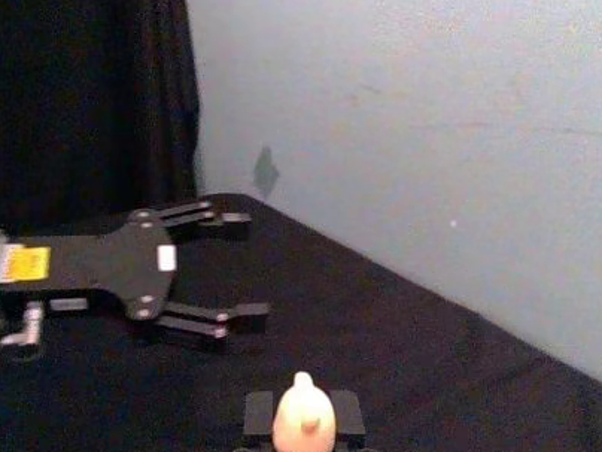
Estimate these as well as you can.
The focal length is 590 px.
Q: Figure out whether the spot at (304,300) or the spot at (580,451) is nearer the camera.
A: spot at (580,451)
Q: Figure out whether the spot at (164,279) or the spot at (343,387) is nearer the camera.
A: spot at (164,279)
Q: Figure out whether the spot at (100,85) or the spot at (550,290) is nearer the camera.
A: spot at (550,290)
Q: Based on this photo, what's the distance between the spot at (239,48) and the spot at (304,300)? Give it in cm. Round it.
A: 40
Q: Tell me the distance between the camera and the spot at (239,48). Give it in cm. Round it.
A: 79
